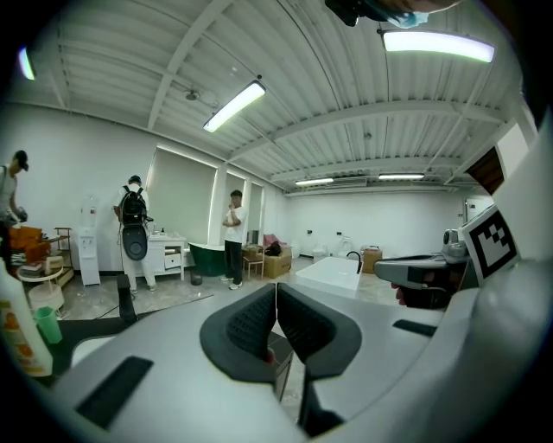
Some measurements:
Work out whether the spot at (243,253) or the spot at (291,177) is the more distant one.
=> spot at (291,177)
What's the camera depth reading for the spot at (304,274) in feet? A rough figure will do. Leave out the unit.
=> 6
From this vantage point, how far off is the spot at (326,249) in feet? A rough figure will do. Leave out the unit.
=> 16
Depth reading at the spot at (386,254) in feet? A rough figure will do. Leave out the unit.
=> 12
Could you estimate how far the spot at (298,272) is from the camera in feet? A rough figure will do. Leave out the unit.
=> 6
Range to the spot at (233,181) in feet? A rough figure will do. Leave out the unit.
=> 13
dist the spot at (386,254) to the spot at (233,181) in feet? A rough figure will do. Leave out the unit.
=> 19
